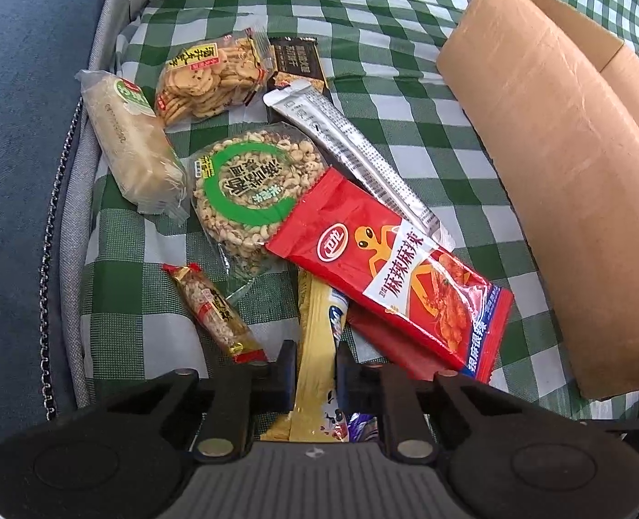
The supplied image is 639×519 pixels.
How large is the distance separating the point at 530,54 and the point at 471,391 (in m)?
0.24

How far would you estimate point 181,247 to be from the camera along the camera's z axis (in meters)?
0.19

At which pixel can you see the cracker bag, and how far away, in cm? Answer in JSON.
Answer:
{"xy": [208, 76], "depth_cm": 19.3}

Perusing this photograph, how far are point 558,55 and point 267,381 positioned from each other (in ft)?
0.85

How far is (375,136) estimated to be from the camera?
9.71 inches

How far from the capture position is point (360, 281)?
16.4 cm

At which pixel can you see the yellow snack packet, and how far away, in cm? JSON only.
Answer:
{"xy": [318, 354], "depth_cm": 13.7}

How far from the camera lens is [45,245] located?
5.47 inches

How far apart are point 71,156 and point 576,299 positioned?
361mm

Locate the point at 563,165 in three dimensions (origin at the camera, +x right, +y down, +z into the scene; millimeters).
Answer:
(169, -66, 185)

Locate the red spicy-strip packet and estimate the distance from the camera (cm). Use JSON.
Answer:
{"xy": [390, 273], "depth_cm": 17.2}

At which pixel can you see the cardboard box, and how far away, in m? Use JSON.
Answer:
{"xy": [567, 180], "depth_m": 0.184}

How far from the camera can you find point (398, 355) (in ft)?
0.58

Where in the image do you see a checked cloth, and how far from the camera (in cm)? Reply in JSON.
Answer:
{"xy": [135, 259], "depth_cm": 15.6}

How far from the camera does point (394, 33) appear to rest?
1.010ft

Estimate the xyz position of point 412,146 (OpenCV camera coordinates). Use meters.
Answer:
(0.074, -0.090, 0.252)

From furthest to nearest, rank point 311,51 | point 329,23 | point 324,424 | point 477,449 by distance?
point 329,23 > point 311,51 > point 324,424 > point 477,449

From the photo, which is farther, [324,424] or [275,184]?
[275,184]

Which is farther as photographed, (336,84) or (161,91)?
(336,84)

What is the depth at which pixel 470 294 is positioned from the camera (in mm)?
184

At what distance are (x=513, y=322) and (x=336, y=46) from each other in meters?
0.28

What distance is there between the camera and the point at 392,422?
68 mm
